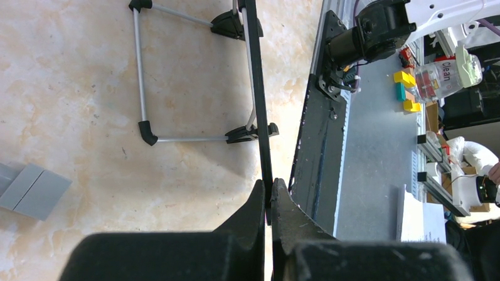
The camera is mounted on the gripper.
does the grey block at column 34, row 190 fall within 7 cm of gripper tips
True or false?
False

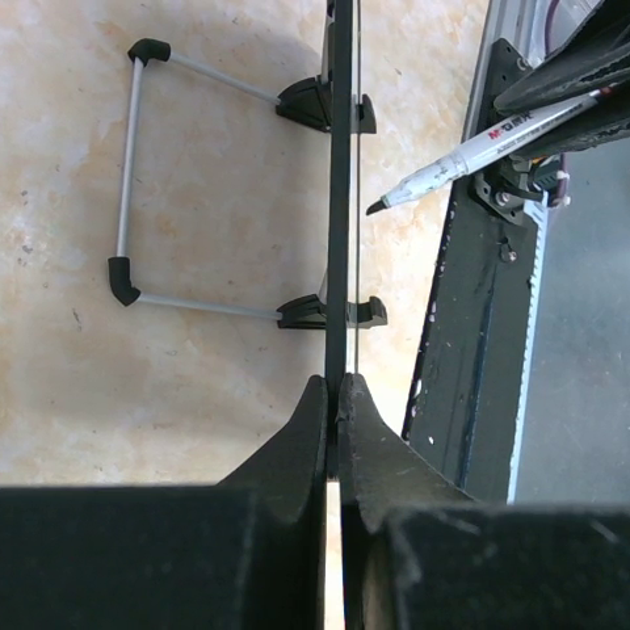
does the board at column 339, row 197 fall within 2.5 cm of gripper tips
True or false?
False

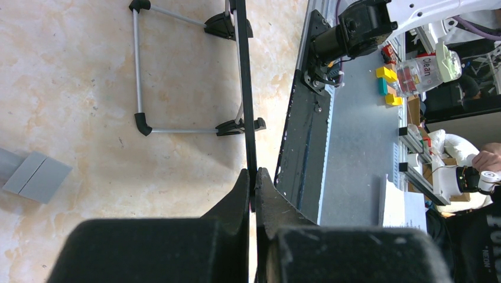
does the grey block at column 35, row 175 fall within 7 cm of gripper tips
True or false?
False

